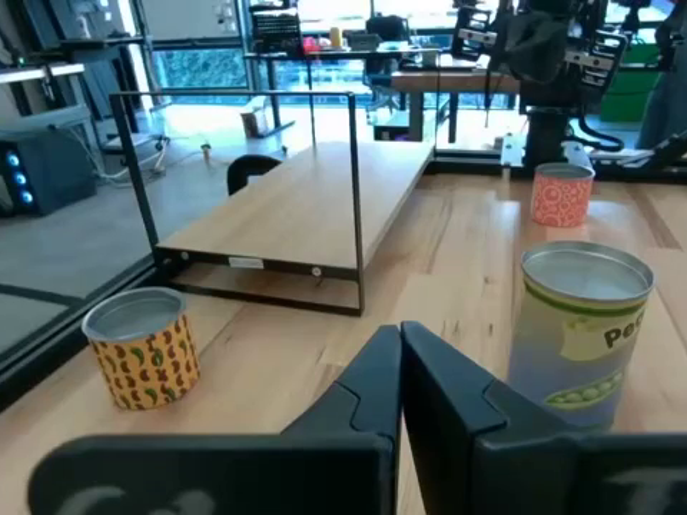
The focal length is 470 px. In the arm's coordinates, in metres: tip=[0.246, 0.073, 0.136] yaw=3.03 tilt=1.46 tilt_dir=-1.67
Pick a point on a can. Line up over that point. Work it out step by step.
Can: pixel (588, 281)
Spot straight below the gripper: below the picture
Gap right in the picture ≈ 0.107 m
Gap up in the picture ≈ 0.119 m
Picture right, in the arm's axes = (cos(yaw), sin(yaw)) = (cos(3.03), sin(3.03)) = (-0.994, 0.111)
Picture up, in the arm's axes = (-sin(yaw), cos(yaw)) = (-0.111, -0.994)
Move = gap right × picture right + gap up × picture up = 0.107 × (-0.994, 0.111) + 0.119 × (-0.111, -0.994) = (-0.120, -0.106) m
New position = tip + move = (0.246, 0.073) + (-0.120, -0.106) = (0.126, -0.033) m
Distance to move = √((-0.120)² + (-0.106)²) = 0.160 m
Lined up already (within 0.02 m)? 0.160 ≥ 0.02, so no
